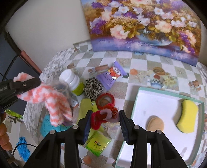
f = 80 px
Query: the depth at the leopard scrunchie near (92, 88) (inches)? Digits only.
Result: 10.0
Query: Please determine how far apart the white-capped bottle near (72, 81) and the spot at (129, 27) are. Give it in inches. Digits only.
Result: 12.2
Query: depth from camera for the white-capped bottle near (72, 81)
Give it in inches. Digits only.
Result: 8.6
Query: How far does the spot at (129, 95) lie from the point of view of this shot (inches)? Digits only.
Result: 9.4
